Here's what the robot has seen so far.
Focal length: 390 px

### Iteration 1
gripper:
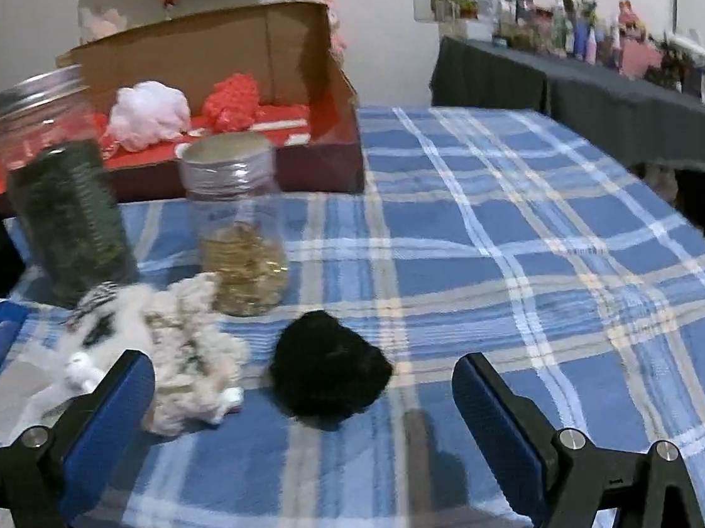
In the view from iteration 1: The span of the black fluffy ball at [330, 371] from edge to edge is 0.04 m.

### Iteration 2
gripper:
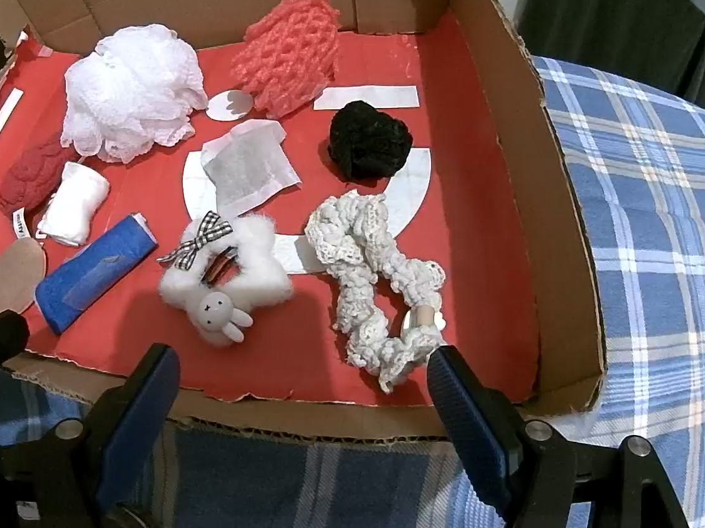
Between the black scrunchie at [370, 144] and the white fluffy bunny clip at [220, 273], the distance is 0.09 m.
